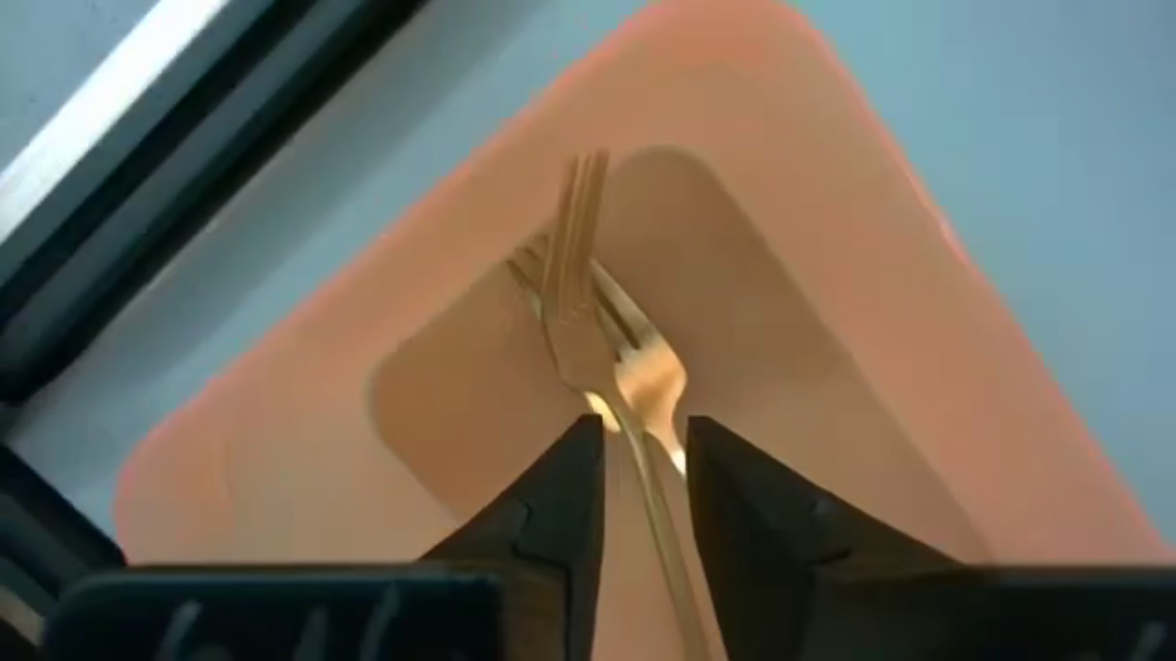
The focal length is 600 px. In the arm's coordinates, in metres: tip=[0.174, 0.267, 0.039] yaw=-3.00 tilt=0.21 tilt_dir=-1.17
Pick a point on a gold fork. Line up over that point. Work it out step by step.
Gold fork: at (574, 329)
Going straight down, the gripper lands at: (644, 398)
Gap right in the picture: about -0.017 m
Gap up in the picture: about 0.017 m
Picture right, in the arm's axes = (cos(yaw), sin(yaw)) = (cos(-3.00), sin(-3.00)) = (-0.990, -0.141)
Picture up, in the arm's axes = (-sin(yaw), cos(yaw)) = (0.141, -0.990)
Move = gap right * picture right + gap up * picture up = -0.017 * (-0.990, -0.141) + 0.017 * (0.141, -0.990) = (0.019, -0.014) m
Goal = tip + move = (0.174, 0.267) + (0.019, -0.014) = (0.193, 0.253) m
Length of the move = sqrt(0.019^2 + (-0.014)^2) = 0.024 m
Lined up before the move (within 0.02 m)? 0.024 >= 0.02, so no
